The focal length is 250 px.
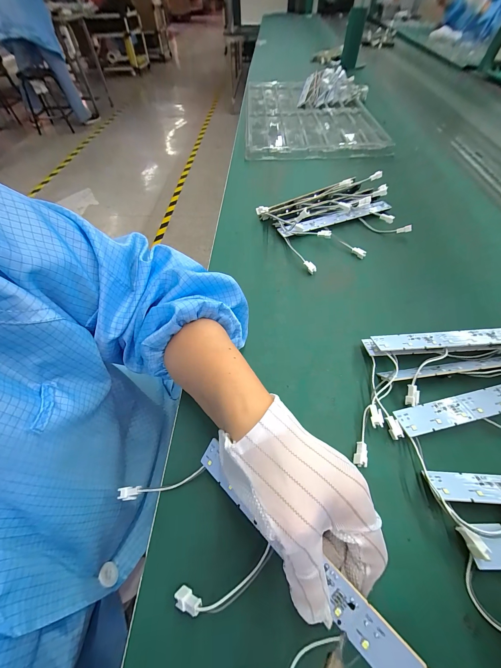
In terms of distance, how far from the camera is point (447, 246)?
1.231 feet

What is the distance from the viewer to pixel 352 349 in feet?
0.92

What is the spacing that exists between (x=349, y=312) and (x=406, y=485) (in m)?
0.18

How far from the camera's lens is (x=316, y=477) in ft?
0.46

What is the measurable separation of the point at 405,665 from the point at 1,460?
245 mm

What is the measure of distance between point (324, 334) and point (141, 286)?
20.4cm

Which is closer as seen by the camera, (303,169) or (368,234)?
(368,234)

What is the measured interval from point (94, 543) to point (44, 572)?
49 mm

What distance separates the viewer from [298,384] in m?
0.26

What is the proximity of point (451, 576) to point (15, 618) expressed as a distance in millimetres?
281

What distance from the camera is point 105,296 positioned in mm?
209

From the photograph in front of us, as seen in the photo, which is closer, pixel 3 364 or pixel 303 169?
pixel 3 364

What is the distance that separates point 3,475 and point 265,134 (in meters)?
0.77

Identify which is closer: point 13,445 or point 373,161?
point 13,445

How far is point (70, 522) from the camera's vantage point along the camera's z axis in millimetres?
193

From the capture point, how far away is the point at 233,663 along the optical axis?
154 millimetres

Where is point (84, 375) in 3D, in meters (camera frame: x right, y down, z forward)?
(-0.143, 0.036, 0.216)

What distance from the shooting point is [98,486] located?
0.726ft

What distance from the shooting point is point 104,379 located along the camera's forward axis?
23.5cm

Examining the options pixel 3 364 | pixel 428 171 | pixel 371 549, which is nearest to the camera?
pixel 371 549

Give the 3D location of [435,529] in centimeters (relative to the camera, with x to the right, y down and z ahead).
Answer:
(14.0, 14.7, 18.9)

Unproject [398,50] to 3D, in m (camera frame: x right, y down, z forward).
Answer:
(0.767, -1.469, 1.301)

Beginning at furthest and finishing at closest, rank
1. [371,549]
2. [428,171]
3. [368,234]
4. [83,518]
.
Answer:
[428,171]
[368,234]
[83,518]
[371,549]
